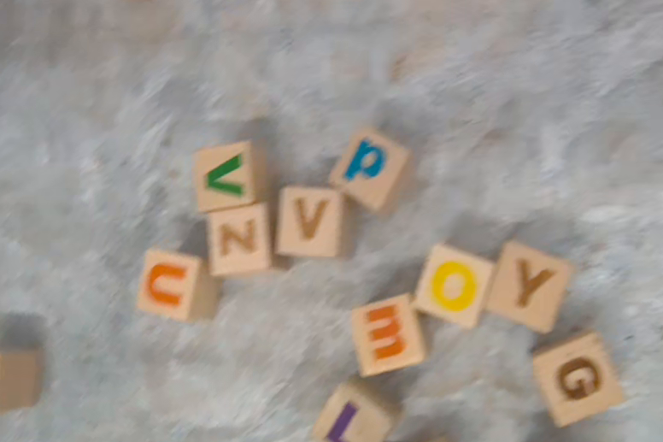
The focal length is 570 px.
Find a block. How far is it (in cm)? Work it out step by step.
Position in the image: (579, 382)
Opposite edges: (543, 393), (612, 364)
Size in the image = √((612 - 543)² + (393 - 364)²) = 75 px
Real size ≈ 3.1 cm
Distance = focal length × real size / size in the image = 570 × 3.1 / 75 = 23.6 cm
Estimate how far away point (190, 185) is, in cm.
32.0
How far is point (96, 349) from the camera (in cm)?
32.5
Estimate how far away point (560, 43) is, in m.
0.284
